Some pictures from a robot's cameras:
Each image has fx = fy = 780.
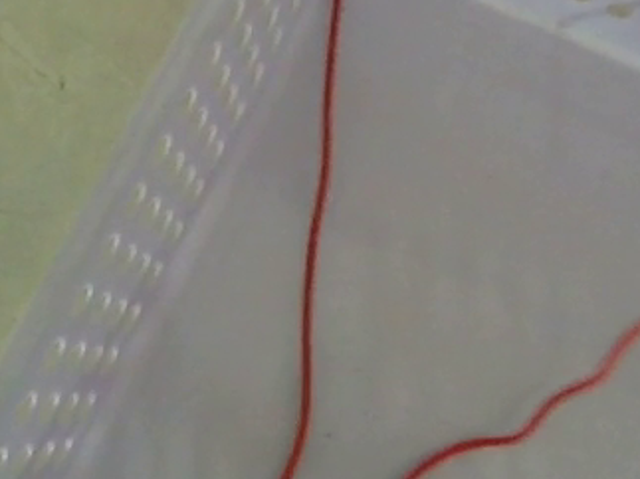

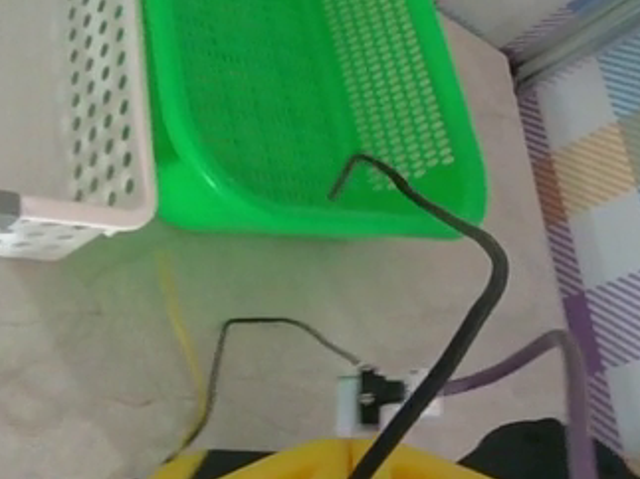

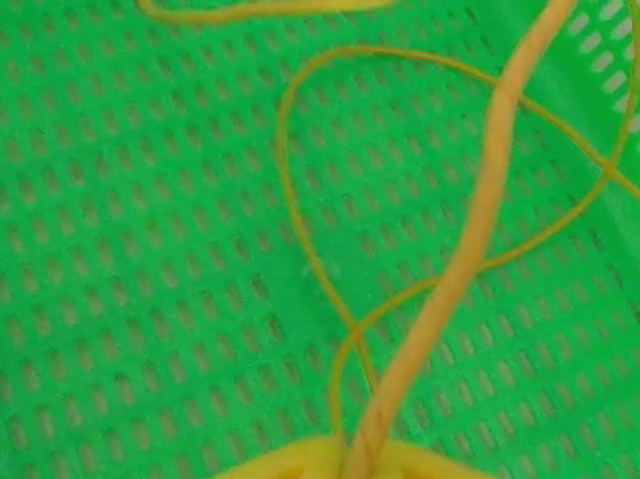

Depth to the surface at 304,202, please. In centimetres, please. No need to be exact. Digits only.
22

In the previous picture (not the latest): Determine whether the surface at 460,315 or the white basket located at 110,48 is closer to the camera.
white basket located at 110,48

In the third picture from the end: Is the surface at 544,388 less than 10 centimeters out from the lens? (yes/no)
no

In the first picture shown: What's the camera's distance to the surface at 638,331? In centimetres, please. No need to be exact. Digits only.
26

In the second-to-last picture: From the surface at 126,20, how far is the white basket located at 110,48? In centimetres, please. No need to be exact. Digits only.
2

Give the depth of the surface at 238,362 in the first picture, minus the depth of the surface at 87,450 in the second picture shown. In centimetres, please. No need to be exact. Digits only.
-13

